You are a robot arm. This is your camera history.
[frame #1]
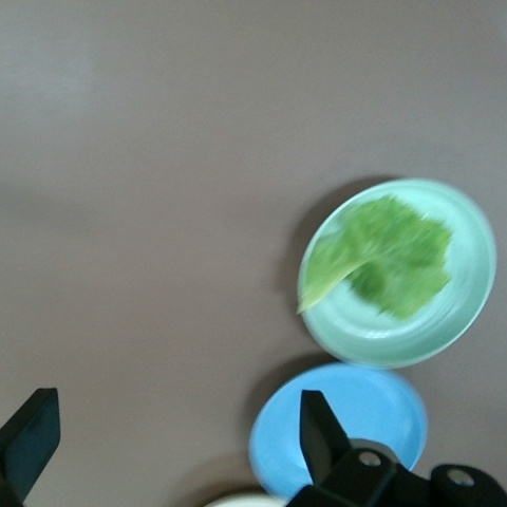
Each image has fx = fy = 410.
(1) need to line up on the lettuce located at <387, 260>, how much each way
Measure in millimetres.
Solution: 192 mm right and 38 mm up should do it.
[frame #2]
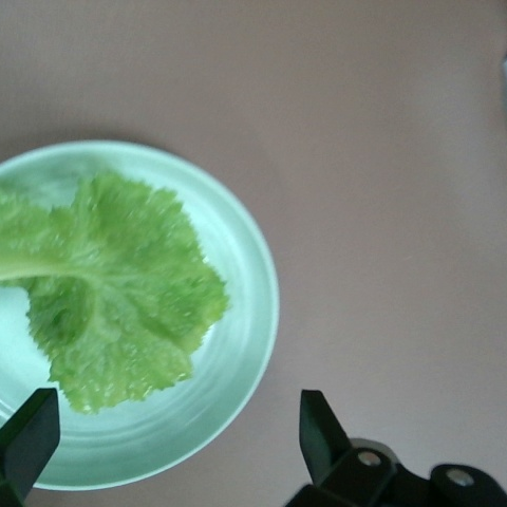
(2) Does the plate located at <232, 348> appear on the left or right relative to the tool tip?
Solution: The answer is right.
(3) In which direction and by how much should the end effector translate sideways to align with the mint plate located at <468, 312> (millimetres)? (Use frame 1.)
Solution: Roughly 290 mm right for the mint plate located at <468, 312>.
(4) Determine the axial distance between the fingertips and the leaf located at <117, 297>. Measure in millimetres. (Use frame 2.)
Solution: Roughly 59 mm ahead of the tips.
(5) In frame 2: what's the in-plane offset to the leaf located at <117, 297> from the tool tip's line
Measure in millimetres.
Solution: Needs 37 mm left and 36 mm up to point at the leaf located at <117, 297>.
